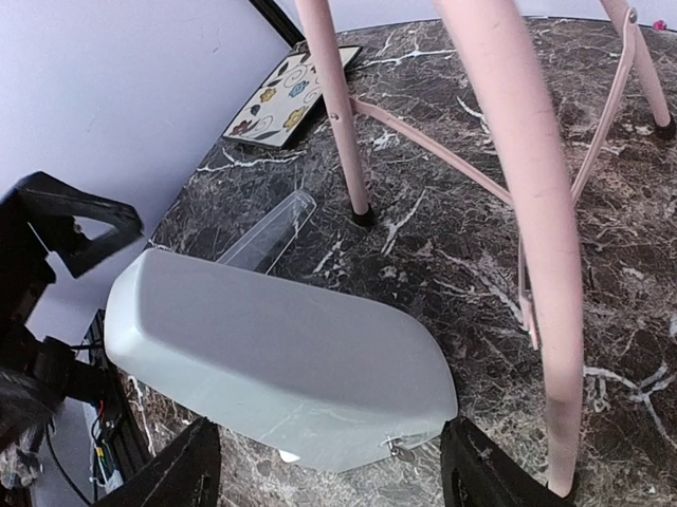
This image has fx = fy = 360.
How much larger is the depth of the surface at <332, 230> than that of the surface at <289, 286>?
195 millimetres.
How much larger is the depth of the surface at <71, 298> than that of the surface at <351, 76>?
121 millimetres.
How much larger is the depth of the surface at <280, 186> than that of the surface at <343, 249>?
107 millimetres.
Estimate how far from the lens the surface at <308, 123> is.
484 millimetres.
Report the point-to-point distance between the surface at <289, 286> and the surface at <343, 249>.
179 millimetres.
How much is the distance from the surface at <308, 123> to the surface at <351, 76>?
96 millimetres.
